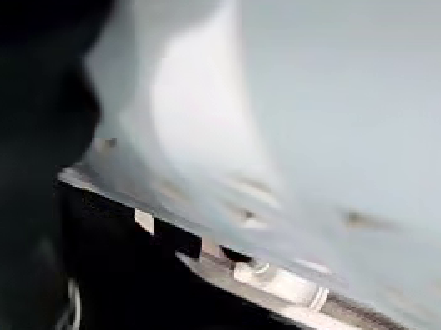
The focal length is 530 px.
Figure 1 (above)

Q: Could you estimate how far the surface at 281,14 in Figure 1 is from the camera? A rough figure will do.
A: 55mm
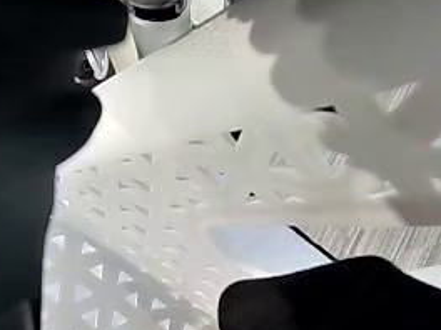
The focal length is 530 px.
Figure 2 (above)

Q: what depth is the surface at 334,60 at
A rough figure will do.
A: 87mm
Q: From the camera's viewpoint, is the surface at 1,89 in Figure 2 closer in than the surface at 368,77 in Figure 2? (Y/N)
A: Y
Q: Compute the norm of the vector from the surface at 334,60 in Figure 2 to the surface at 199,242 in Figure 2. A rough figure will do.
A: 119mm
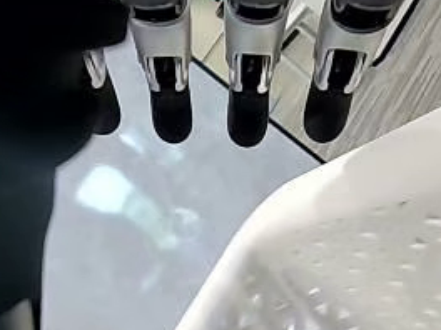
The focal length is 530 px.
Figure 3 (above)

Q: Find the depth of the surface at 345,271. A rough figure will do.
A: 162mm
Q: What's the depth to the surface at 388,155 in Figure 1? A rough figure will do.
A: 50mm
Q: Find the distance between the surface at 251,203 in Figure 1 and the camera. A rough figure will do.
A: 72mm
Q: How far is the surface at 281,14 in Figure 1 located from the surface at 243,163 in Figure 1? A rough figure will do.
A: 18mm
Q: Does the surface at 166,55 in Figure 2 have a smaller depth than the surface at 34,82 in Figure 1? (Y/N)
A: N
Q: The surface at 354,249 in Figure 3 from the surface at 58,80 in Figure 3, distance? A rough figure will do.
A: 109mm
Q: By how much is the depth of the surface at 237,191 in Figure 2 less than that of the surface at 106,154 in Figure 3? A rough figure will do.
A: 356mm
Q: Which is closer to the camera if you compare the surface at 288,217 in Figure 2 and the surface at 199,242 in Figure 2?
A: the surface at 288,217 in Figure 2
